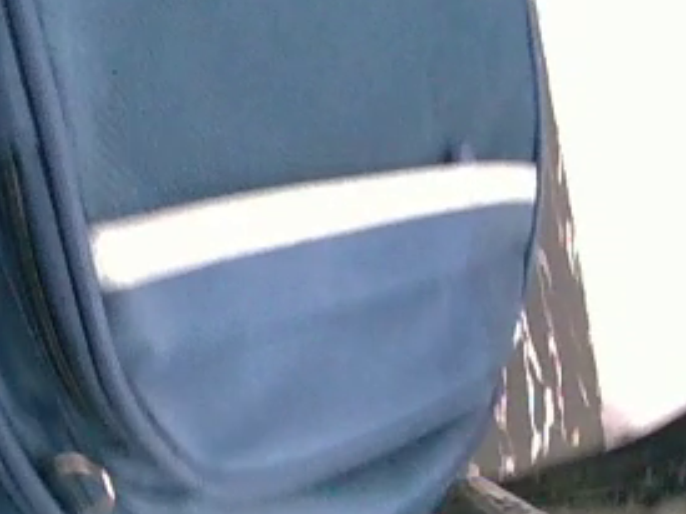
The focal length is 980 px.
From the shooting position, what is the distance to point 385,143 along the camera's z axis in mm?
251

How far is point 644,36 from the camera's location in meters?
0.77

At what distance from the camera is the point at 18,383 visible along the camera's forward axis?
0.18 metres

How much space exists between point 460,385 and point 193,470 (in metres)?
0.10

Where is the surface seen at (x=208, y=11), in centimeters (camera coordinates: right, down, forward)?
(-2.8, -5.1, 20.7)

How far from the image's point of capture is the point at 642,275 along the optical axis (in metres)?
0.79

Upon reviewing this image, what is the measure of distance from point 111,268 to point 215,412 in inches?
1.63

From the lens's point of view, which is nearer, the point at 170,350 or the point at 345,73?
the point at 170,350

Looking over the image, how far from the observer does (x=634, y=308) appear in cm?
79.6

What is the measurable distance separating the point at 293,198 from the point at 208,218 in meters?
0.03

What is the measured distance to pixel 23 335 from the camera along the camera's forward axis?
181 millimetres

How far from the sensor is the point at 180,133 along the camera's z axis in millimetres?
196

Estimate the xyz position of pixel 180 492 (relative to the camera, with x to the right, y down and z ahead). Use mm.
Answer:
(-35, 51, 203)

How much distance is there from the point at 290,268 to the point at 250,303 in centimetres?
1.5

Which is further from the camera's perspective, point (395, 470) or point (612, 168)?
point (612, 168)

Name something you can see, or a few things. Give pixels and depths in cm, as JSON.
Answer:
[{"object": "small zip slider", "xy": [78, 485], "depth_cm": 18.9}]

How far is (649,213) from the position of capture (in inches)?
30.77

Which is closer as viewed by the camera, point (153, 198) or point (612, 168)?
point (153, 198)
